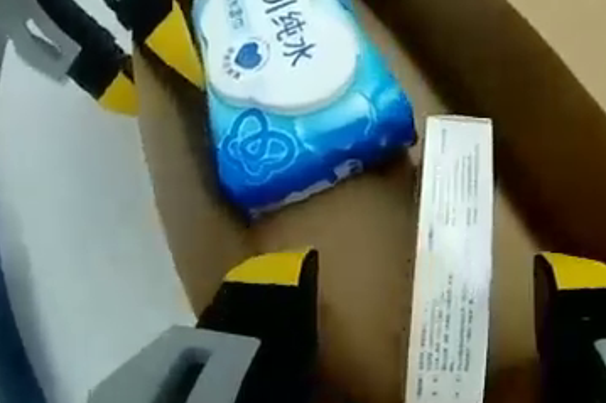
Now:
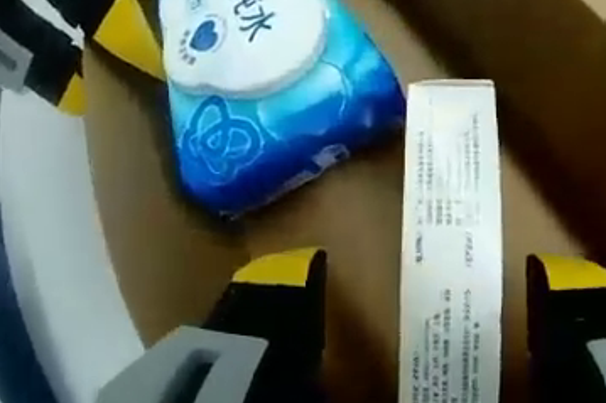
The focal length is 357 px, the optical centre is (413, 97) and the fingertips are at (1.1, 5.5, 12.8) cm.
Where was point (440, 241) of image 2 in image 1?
[446, 246]
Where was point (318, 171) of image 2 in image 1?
[335, 180]
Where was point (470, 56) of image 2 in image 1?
[470, 96]
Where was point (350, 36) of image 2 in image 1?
[376, 72]
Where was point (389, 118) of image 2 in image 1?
[400, 142]
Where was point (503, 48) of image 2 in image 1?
[499, 93]
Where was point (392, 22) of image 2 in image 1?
[405, 59]
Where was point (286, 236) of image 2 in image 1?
[302, 234]
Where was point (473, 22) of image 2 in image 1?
[475, 69]
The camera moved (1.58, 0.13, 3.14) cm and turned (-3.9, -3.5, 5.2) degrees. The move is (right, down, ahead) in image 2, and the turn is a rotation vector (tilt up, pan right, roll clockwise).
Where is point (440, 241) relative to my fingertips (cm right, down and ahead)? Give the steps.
Match in image 1: (446, 246)
Lens distortion: small
With the camera's turn undone = (446, 246) rotated by (3.9, 3.5, -5.2) degrees = (479, 215)
Shift in x = 479 - 440 = 39 px
Pixels from centre = 479 - 413 = 66 px
Depth = (focal length * move right - pixels from centre * move ahead) / shift = (357 * 1.58 - 66 * 3.14) / 39 = (564.06 - 207.24) / 39 = 356.82 / 39 = 9.1 cm
Right of the camera ~ 0.7 cm
Down from the camera ~ 3.9 cm
From the fingertips = (right, down, depth) - fingertips = (0.7, 3.9, 9.1) - (1.1, 5.5, 12.8) = (-0.4, -1.6, -3.7) cm
Is that point where the fingertips would close? maybe
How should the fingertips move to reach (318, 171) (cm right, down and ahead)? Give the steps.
Match in image 1: (335, 180)
Lens distortion: small
With the camera's turn undone = (335, 180) rotated by (3.9, 3.5, -5.2) degrees = (365, 160)
Shift in x = 365 - 318 = 47 px
Pixels from centre = 365 - 413 = -48 px
Depth = (focal length * move right - pixels from centre * move ahead) / shift = (357 * 1.58 - (-48) * 3.14) / 47 = (564.06 - (-150.72)) / 47 = 714.78 / 47 = 15.2 cm
Right of the camera ~ -4.2 cm
Down from the camera ~ 3.3 cm
From the fingertips = (right, down, depth) - fingertips = (-4.2, 3.3, 15.2) - (1.1, 5.5, 12.8) = (-5.3, -2.2, 2.4) cm
Is that point where the fingertips would close? no
